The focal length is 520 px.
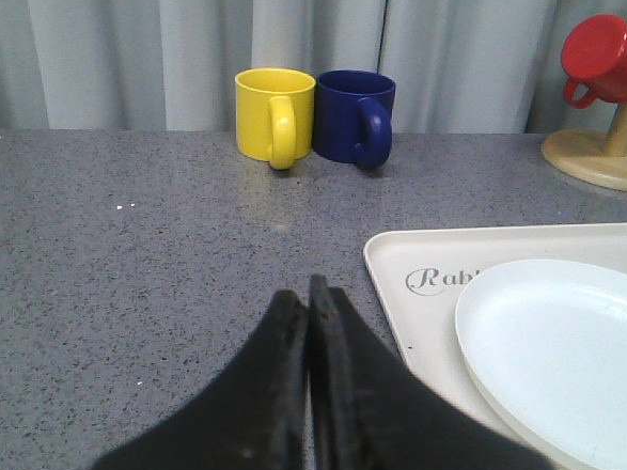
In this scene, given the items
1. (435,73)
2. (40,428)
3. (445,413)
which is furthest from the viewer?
(435,73)

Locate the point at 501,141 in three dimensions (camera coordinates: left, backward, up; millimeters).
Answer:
(-235, -655, 117)

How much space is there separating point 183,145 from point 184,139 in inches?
0.70

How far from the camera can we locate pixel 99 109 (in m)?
0.617

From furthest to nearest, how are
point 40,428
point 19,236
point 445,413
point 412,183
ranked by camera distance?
point 412,183, point 19,236, point 40,428, point 445,413

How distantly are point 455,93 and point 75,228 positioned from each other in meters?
0.470

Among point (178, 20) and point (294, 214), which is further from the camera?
point (178, 20)

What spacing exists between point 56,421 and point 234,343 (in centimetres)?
10.8

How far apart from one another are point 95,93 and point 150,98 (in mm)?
61

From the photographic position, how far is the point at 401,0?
57.4cm

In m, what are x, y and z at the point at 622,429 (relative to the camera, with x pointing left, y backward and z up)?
(-0.173, -0.305, -0.109)

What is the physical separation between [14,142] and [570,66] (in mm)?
597

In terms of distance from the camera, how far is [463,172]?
0.577 metres

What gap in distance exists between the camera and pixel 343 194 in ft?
1.709

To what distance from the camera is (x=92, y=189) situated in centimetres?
50.3

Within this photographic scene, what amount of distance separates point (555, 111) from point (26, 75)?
66.3cm

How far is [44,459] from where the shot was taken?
273mm

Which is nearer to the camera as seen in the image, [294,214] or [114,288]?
[114,288]

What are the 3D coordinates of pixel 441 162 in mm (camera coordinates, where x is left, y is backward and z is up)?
(-146, -595, 82)

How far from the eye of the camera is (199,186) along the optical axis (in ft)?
1.705

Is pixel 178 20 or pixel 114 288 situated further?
pixel 178 20

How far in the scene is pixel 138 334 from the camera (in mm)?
348

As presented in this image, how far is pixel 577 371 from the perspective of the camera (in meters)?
0.340
